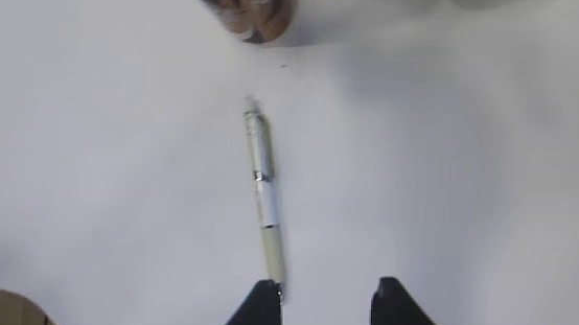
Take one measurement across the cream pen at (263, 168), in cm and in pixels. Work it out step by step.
Physical size ≈ 13.8 cm
Opposite edges: (253, 101), (281, 288)
Size in the image = sqrt((281 - 253)^2 + (288 - 101)^2) = 189 px
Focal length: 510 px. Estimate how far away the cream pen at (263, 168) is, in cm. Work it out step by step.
Distance from the camera = focal length * physical size / size in the image = 510 * 13.8 / 189 = 37.2 cm
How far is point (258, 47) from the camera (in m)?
0.384
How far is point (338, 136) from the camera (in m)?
0.369
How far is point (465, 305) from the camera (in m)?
0.345
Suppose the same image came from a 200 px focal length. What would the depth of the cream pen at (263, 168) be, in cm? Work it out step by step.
Distance from the camera = focal length * physical size / size in the image = 200 * 13.8 / 189 = 14.6 cm
